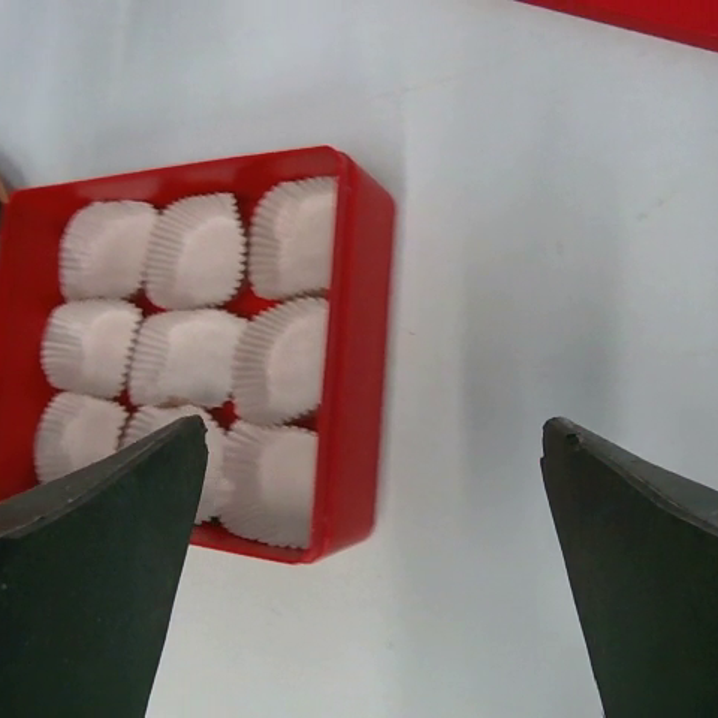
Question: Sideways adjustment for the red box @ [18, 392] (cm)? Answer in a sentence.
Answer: The lateral shift required before the jaws line up with the red box @ [18, 392] is 23.4 cm left.

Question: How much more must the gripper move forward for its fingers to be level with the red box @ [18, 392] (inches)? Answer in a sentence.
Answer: The red box @ [18, 392] lies ahead of the gripper tips, along the gripper axis, by 5.7 in.

